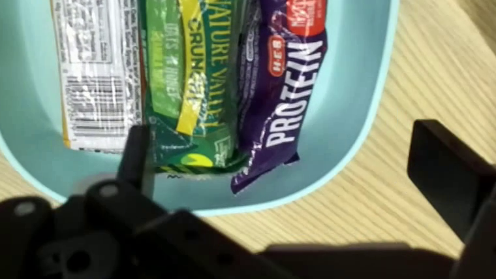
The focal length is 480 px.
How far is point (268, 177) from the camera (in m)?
0.266
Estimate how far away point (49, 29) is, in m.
0.234
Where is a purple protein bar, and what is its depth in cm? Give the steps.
Location: (284, 42)
Endpoints: (246, 27), (327, 45)
Apparent size = √((327 - 246)² + (45 - 27)²) = 83 px
True size ≈ 3.7 cm
Depth = focal length × true size / apparent size = 480 × 3.7 / 83 = 21.4 cm
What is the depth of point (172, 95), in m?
0.213
